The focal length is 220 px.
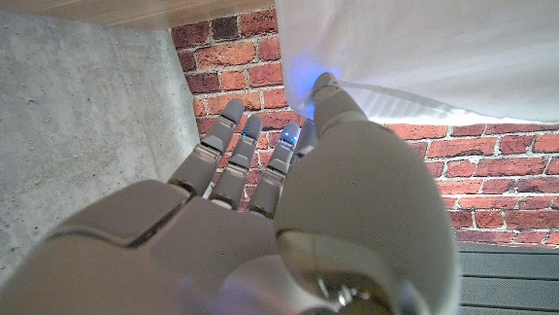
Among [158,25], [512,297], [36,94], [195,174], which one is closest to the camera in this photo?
[195,174]

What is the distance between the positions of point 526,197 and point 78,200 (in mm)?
1305

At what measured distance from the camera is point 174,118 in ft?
2.602

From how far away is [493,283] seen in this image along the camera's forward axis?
4.718ft

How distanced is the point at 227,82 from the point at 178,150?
1.011 ft

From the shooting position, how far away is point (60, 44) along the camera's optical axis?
445 mm

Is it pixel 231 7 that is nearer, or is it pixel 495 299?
pixel 231 7

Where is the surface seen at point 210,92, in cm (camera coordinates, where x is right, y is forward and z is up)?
(-23.7, 73.5, 20.3)

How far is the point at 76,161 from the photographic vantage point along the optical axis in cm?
46.2

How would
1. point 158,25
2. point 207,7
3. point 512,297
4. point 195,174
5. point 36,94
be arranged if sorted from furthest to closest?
point 512,297, point 158,25, point 207,7, point 36,94, point 195,174

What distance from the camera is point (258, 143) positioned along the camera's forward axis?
79.3cm

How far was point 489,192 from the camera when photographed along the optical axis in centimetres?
75.6

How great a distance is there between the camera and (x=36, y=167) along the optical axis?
394 millimetres

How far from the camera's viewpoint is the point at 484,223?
0.793 m

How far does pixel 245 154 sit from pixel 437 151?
31.00 inches

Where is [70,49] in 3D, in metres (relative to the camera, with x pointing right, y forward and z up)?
(-0.456, 0.464, 0.218)

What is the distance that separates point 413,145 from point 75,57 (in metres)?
0.942

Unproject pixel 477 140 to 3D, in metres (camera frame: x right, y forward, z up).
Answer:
(0.618, 0.690, 0.048)

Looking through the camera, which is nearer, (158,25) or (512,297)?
(158,25)

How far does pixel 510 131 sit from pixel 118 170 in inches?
44.51

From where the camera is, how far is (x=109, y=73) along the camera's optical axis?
1.808 feet

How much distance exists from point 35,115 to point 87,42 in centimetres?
20.3

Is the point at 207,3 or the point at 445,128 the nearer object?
the point at 207,3
